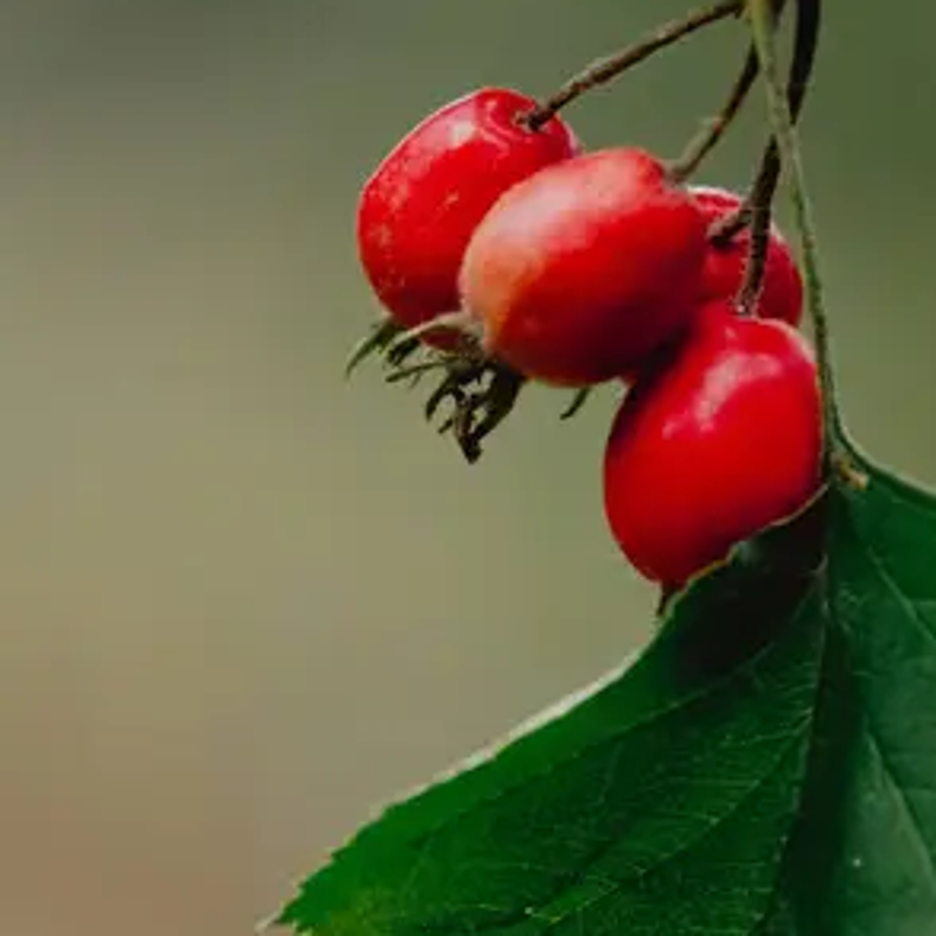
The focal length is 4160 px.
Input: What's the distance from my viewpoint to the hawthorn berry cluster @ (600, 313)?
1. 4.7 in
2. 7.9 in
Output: 2
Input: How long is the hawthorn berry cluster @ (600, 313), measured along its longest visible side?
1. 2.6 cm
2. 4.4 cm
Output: 1
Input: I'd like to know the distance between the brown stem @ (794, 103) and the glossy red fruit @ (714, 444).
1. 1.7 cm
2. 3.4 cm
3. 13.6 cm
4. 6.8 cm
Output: 1
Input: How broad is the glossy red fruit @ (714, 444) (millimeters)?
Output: 10 mm
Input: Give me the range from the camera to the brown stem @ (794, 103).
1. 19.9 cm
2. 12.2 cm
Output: 1
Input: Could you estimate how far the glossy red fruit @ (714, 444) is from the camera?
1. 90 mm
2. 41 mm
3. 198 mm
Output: 3
